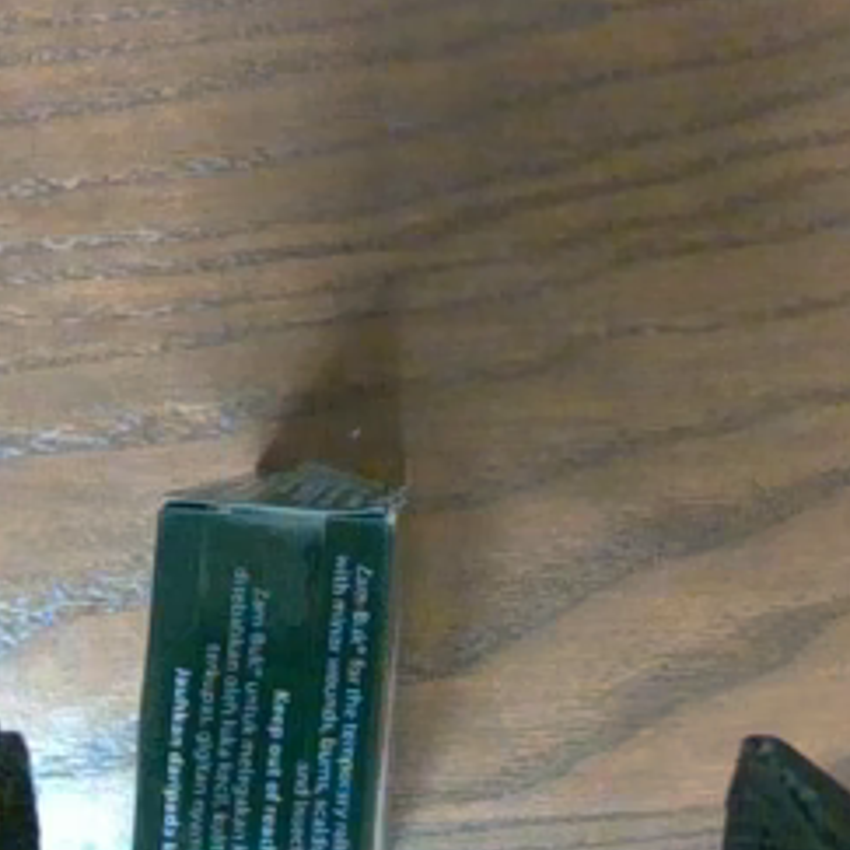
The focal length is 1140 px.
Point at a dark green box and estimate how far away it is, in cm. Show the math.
Pixel: (267, 690)
Edge pixels: (142, 749), (383, 767)
Apparent size = sqrt((383 - 142)^2 + (767 - 749)^2) = 242 px
Physical size ≈ 2.4 cm
Depth = focal length * physical size / apparent size = 1140 * 2.4 / 242 = 11.3 cm
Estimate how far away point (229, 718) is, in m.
0.111
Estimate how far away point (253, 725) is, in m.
0.111
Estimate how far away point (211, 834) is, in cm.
11.1
